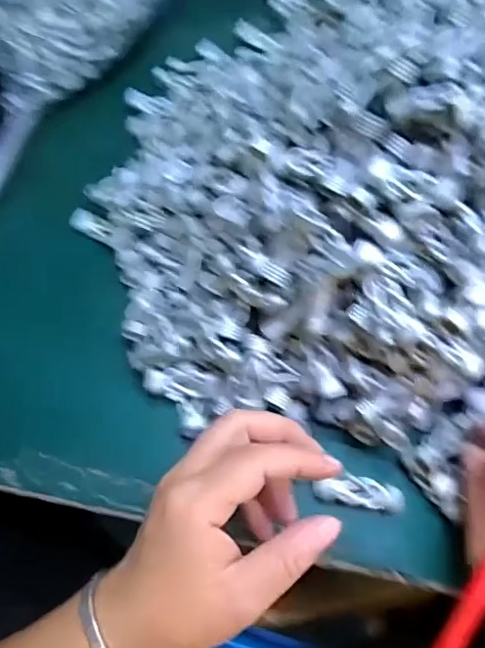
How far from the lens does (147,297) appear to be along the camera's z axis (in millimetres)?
340

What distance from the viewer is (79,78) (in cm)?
39.2

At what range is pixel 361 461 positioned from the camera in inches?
13.11

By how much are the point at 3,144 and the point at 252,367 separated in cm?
24.6

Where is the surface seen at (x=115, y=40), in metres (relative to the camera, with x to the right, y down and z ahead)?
(-0.092, -0.203, 0.388)

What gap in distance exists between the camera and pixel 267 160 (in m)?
0.304

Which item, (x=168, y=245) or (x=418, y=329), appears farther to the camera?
(x=168, y=245)

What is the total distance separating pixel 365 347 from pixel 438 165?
99 millimetres

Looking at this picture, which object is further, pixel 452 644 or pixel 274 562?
pixel 452 644

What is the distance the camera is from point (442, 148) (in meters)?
0.284

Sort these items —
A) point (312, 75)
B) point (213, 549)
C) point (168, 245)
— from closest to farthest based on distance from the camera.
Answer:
point (213, 549) < point (312, 75) < point (168, 245)

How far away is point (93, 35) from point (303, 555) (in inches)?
14.09

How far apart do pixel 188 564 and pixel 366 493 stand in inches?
4.89

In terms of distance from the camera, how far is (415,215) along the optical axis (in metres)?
0.278

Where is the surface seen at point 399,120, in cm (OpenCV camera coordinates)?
(7.9, -10.3, 28.6)

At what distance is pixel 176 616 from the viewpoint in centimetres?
23.1

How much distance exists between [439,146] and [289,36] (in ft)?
0.746

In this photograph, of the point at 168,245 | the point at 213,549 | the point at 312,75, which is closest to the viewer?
the point at 213,549

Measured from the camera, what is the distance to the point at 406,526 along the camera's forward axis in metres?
0.319

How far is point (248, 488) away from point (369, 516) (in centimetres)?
11.4

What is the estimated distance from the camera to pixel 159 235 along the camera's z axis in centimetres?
36.5

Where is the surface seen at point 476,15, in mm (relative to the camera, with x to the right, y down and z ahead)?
(115, -153, 283)

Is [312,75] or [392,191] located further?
[312,75]
